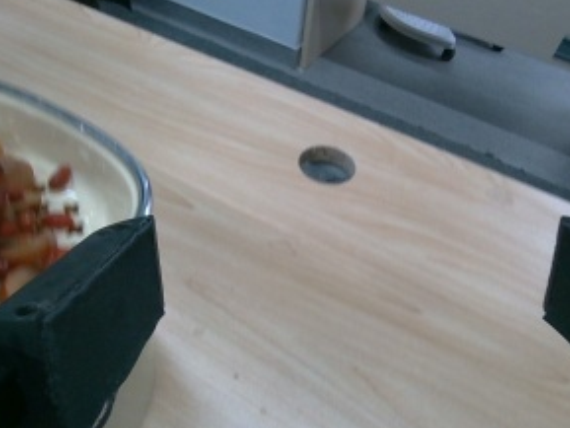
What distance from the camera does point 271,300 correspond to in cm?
27.5

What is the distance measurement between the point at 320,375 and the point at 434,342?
78 mm

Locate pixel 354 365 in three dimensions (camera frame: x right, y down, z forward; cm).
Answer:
(4.1, 8.9, 25.1)

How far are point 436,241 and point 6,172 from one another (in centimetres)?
27.2

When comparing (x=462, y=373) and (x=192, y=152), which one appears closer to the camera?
(x=462, y=373)

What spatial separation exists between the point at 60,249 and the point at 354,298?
0.591 feet

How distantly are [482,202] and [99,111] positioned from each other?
1.121 feet

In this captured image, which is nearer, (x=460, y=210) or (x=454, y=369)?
(x=454, y=369)

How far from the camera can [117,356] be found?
0.249 ft

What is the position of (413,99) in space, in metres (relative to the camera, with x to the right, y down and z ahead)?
(0.477, -0.425, 1.551)

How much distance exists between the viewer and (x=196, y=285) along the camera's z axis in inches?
10.93

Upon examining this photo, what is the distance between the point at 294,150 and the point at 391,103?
4.099 ft

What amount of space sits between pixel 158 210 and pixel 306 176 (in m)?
0.119

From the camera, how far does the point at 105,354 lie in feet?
0.237

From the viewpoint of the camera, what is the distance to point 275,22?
154.7 cm

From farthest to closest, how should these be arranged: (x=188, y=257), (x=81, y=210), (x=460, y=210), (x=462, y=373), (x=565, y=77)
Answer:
1. (x=565, y=77)
2. (x=460, y=210)
3. (x=188, y=257)
4. (x=462, y=373)
5. (x=81, y=210)

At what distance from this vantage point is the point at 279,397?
23.5cm

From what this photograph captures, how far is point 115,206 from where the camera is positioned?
16.6 cm

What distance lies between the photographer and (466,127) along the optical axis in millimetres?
1467

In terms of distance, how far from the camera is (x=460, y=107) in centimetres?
155.4

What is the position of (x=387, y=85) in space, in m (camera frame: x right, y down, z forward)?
(0.391, -0.488, 1.595)

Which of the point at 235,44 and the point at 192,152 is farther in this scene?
the point at 235,44

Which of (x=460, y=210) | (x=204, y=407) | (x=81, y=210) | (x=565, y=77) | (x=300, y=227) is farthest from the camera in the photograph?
(x=565, y=77)
